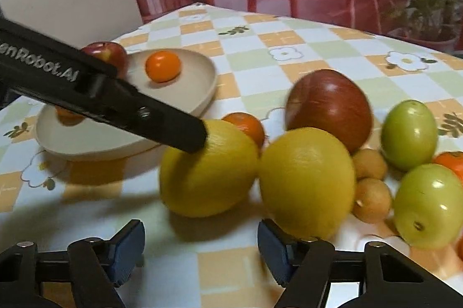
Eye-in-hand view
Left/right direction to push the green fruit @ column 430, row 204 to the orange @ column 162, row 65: left.
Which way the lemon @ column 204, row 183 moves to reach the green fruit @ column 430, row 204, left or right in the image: right.
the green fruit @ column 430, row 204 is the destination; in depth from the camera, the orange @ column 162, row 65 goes closer
